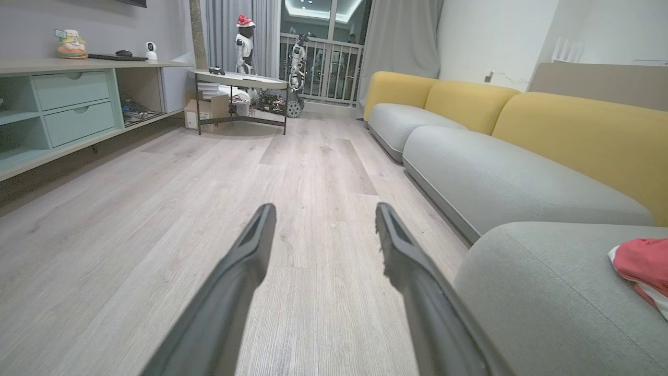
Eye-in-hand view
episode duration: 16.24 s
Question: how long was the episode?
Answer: The episode lasted 16.24 s.

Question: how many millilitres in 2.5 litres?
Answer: 2500 ml

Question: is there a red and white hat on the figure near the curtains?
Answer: Yes, on its head.

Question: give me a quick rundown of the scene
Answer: It's a living room with a pale wood-look floor, and the open gripper jaws reach in from the bottom. A yellow and grey sofa runs along the right, with a low cabinet with light green drawers on the left. At the back there's a small table, some robot-like machines and grey curtains by a glass door.

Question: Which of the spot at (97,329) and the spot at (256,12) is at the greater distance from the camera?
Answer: The spot at (256,12).

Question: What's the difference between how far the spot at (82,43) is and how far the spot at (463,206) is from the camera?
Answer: Approximately 0.6 ft.

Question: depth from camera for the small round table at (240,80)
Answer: Approximately 6.3 ft.

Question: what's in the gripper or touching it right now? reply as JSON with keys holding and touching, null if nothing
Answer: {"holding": null, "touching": null}

